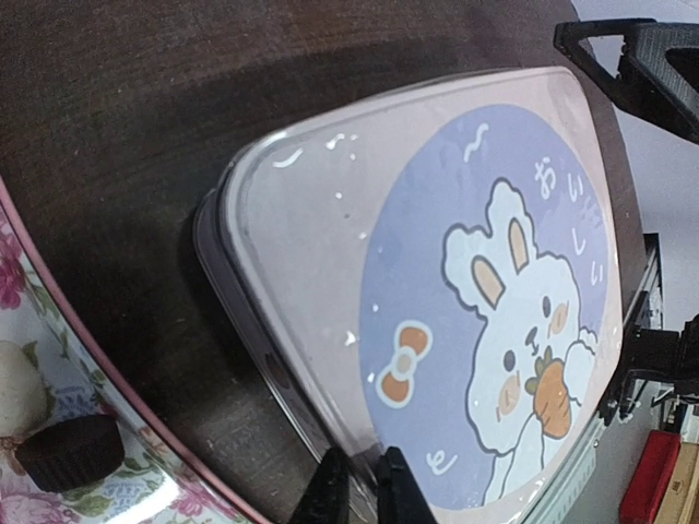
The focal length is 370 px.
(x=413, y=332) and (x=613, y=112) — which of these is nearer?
(x=413, y=332)

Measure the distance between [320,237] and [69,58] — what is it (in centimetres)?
12.0

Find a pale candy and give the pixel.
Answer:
(16, 394)

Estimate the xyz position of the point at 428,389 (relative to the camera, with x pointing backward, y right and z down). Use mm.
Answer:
(-105, 21, 35)

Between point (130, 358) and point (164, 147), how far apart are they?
2.93 inches

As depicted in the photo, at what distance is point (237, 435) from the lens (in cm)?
12.7

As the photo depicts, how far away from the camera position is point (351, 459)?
0.088m

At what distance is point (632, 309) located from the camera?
37.9 cm

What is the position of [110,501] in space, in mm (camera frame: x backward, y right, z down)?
(-92, -88, 81)

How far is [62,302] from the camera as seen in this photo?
8.3 cm

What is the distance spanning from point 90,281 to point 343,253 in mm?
87

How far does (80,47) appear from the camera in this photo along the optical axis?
9.1 centimetres

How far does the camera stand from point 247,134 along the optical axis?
0.426 feet

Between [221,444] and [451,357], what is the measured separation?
0.091 metres

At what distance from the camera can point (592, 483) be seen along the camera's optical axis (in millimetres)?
333

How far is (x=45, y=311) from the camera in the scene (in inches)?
3.10

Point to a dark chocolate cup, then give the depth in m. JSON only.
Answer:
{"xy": [71, 450], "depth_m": 0.072}

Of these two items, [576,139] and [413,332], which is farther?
[576,139]
